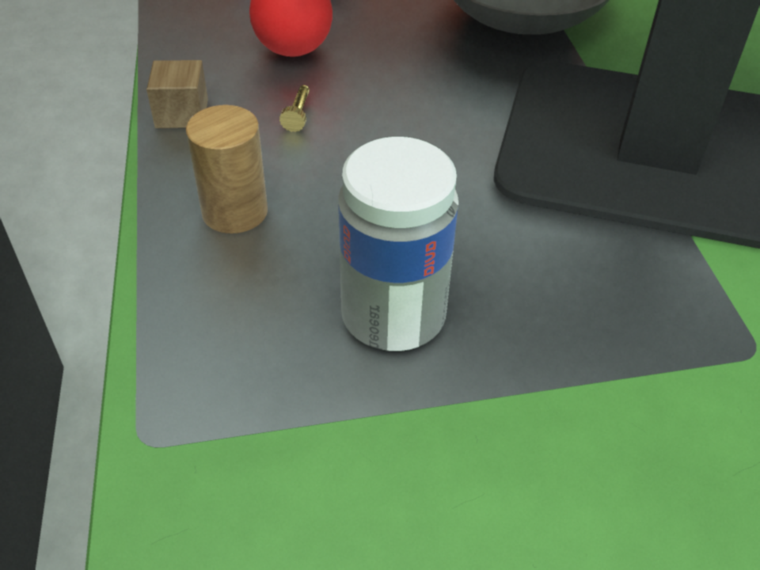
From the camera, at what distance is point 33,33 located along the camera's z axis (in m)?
2.354

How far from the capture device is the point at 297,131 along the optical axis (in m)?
0.640

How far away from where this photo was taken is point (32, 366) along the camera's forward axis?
1.404 m

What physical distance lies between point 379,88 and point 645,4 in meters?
0.277

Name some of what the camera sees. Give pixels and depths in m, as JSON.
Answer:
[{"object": "cylinder", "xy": [228, 168], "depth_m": 0.525}, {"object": "jar", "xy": [397, 241], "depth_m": 0.430}]

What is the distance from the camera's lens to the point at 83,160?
6.537 ft

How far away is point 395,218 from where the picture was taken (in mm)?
421

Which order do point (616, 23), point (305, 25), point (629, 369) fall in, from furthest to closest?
point (616, 23) > point (305, 25) > point (629, 369)

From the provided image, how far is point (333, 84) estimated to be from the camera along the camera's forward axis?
683 mm

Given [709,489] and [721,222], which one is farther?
[721,222]

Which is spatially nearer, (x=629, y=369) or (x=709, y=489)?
(x=709, y=489)

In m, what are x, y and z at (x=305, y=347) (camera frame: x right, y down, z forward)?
(-0.043, 0.036, 0.503)

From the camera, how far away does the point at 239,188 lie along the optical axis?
53.9 centimetres

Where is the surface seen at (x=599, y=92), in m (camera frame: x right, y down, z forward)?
(0.170, -0.149, 0.664)

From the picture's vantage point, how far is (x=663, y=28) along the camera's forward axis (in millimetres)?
529

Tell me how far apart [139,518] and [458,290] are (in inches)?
9.04

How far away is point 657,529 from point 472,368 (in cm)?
13.1

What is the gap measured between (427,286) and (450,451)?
0.291 ft
